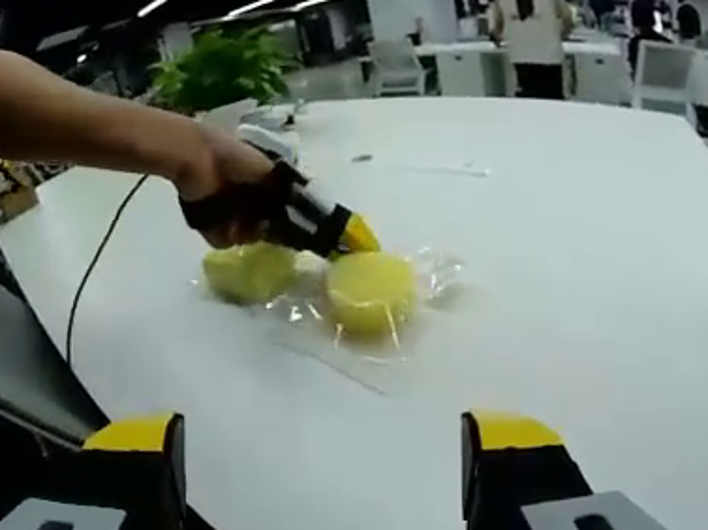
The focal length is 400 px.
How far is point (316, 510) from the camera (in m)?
0.202
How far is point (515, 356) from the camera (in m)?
0.270
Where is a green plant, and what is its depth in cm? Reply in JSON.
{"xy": [231, 66], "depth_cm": 89.2}
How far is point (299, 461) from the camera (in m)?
0.237
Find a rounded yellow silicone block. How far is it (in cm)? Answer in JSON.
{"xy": [369, 286], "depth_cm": 32.9}
